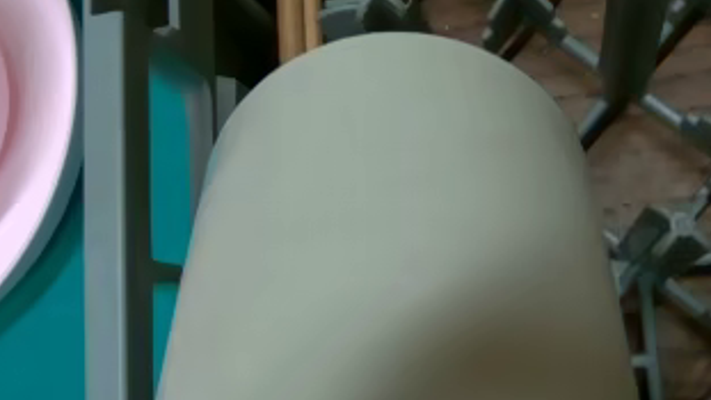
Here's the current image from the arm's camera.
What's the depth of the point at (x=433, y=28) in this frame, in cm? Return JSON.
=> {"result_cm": 24.1}
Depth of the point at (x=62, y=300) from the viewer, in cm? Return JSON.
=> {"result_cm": 26.8}
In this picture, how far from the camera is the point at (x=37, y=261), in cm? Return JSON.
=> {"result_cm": 27.2}
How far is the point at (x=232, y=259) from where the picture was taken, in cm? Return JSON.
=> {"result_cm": 8.9}
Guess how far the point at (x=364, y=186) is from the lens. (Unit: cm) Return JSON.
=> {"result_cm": 8.7}
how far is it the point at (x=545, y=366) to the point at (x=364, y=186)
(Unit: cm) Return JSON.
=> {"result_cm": 2.9}
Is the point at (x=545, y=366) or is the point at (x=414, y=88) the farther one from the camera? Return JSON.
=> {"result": "point at (x=414, y=88)"}
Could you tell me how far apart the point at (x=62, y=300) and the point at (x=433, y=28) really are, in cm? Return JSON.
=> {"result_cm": 16.0}
